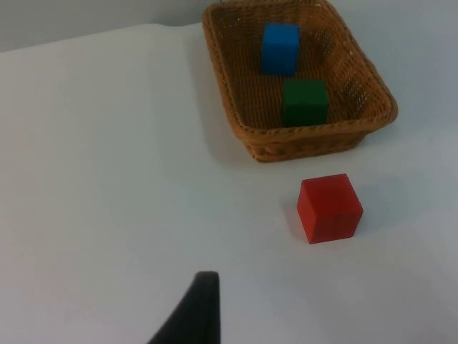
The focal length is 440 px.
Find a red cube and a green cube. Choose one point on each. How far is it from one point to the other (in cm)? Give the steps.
Red cube: pixel (329, 208), depth ≈ 43.2 cm
Green cube: pixel (305, 102), depth ≈ 51.1 cm
Offset across the image ≈ 11.8 cm
Depth offset = 51.1 − 43.2 = 7.9 cm
Straight-line distance = √(offset across the image² + depth offset²) = √(11.8² + 7.9²) = 14.2 cm
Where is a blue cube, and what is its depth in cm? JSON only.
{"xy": [279, 49], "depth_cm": 59.5}
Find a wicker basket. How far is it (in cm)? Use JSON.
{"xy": [247, 137], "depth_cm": 47.4}
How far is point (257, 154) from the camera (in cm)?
52.0
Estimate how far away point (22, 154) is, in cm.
53.7
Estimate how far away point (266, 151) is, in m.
0.512
